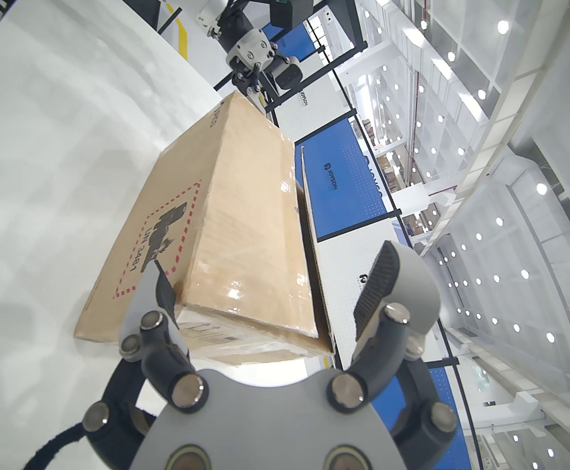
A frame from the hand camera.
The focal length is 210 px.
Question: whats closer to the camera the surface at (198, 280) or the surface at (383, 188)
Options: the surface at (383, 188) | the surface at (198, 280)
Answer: the surface at (198, 280)

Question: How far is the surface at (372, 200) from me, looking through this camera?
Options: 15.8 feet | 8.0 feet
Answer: 8.0 feet

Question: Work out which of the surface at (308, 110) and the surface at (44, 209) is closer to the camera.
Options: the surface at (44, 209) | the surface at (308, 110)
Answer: the surface at (44, 209)

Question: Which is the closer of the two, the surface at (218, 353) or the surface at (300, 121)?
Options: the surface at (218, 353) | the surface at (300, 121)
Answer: the surface at (218, 353)

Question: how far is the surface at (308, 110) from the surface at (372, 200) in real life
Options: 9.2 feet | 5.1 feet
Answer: 5.1 feet

